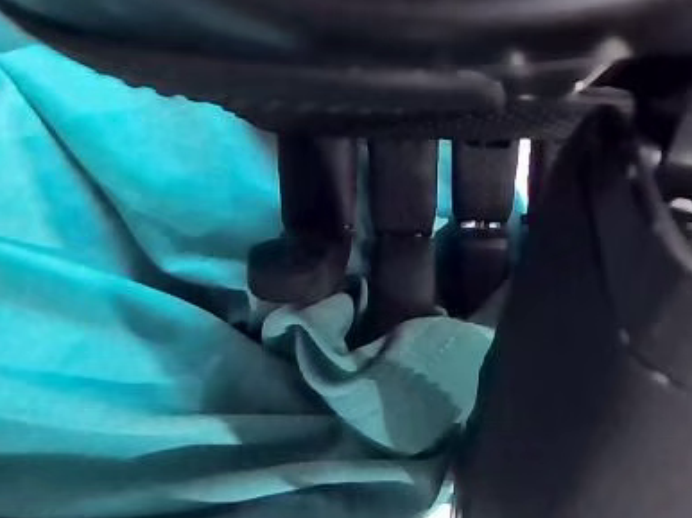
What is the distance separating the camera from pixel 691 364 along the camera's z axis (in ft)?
0.144

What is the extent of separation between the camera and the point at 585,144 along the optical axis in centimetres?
5.5

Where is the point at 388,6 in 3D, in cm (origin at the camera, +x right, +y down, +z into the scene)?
(0.4, -2.3, 4.8)

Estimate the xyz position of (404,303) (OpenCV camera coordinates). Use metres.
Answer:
(0.013, 0.010, 0.120)

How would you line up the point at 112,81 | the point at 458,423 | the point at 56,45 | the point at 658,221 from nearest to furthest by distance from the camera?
1. the point at 658,221
2. the point at 56,45
3. the point at 458,423
4. the point at 112,81

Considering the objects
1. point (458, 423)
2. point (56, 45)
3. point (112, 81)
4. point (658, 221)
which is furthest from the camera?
point (112, 81)

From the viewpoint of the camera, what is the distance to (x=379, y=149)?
0.116 m

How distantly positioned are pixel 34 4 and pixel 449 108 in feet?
0.143

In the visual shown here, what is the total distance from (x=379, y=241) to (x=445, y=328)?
2.8 centimetres

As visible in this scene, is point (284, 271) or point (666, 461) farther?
point (284, 271)

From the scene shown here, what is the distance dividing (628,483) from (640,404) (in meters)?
0.010

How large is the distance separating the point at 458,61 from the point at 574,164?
0.057ft

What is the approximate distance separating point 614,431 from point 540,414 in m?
0.010

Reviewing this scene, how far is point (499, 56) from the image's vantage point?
51 millimetres

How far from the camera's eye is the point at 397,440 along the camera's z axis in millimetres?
100

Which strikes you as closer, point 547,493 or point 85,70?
point 547,493

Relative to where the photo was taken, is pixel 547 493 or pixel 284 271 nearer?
pixel 547 493

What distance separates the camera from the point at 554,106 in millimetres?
59

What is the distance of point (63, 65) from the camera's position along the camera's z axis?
0.449 feet

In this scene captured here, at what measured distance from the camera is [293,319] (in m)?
0.111

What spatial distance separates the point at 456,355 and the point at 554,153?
4.3 centimetres

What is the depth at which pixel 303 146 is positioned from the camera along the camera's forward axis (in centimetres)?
11.1

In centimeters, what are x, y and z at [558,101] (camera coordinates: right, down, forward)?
(2.4, -1.8, 5.7)
